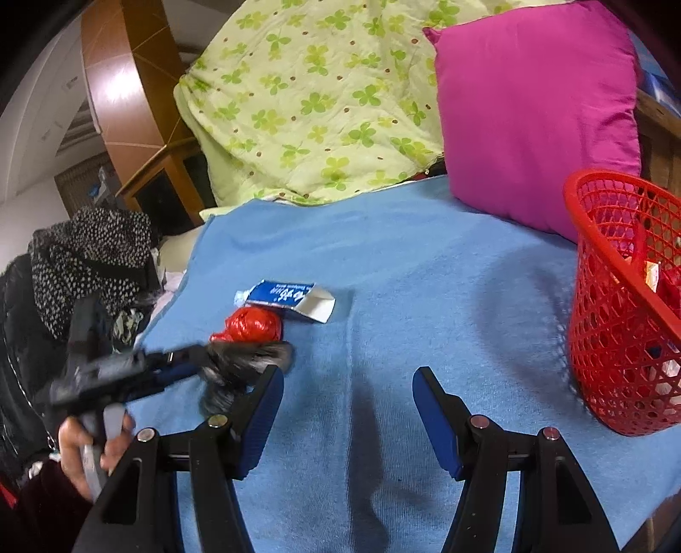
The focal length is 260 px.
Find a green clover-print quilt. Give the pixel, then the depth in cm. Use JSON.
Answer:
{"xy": [315, 98], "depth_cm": 73.6}

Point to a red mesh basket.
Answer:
[616, 306]

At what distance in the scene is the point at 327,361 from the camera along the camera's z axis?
0.837ft

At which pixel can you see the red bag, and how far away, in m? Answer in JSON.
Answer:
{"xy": [253, 325], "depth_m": 0.278}

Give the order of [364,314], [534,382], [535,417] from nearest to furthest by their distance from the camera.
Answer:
[535,417] < [534,382] < [364,314]

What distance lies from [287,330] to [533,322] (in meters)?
0.274

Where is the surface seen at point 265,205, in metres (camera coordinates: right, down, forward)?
(-0.217, -0.263, 0.670)

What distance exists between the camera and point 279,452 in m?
0.193

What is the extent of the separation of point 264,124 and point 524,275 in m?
0.974

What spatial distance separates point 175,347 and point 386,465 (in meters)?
0.403

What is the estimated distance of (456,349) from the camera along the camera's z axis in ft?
0.714

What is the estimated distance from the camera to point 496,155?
0.276 metres

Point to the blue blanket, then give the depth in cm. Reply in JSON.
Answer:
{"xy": [425, 264], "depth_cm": 31.9}

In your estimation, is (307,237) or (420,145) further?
(420,145)

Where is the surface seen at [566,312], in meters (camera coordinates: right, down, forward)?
(0.226, 0.012, 0.195)

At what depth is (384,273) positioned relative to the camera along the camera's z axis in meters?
0.334

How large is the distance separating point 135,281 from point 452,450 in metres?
0.848

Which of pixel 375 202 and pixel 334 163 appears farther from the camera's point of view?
pixel 334 163

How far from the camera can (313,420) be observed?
0.684 ft

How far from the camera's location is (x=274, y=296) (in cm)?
28.8

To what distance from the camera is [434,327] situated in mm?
245

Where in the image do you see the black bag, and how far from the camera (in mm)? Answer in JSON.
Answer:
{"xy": [247, 362], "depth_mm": 245}

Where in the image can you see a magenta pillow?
[536,111]
